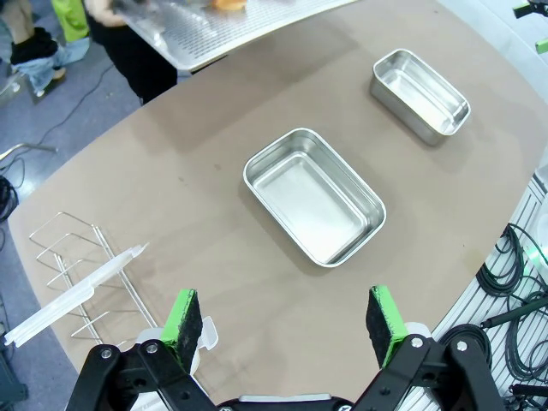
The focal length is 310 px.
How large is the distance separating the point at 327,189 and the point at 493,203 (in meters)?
0.326

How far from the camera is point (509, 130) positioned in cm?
53.7

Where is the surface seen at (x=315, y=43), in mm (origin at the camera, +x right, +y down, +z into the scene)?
(84, -332, 572)

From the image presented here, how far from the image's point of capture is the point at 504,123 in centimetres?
54.2

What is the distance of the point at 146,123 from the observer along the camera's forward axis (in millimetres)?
491

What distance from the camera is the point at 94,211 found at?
17.17 inches

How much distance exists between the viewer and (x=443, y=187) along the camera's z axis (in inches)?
18.82

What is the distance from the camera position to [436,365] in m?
0.083

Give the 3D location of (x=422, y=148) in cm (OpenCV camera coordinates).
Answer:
(26.2, -10.2, 50.1)

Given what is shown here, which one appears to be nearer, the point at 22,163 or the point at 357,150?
the point at 357,150

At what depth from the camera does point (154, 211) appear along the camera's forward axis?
0.442 meters

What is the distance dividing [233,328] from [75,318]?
0.244 metres

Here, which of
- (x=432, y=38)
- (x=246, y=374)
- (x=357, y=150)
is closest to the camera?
(x=246, y=374)

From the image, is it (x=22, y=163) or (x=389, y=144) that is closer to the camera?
(x=389, y=144)

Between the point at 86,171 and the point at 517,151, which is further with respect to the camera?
the point at 517,151

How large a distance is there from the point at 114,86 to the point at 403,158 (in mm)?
1743

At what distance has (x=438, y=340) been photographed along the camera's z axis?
1.713 ft

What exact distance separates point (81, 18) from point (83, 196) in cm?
197.0

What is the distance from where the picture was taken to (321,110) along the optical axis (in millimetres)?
513

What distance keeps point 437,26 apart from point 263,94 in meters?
0.541

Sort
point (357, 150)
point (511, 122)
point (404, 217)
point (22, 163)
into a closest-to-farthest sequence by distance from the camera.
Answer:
point (404, 217), point (357, 150), point (511, 122), point (22, 163)

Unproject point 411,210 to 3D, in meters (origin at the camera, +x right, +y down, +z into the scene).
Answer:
(0.218, 0.007, 0.461)

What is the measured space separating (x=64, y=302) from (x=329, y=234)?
34.9 centimetres
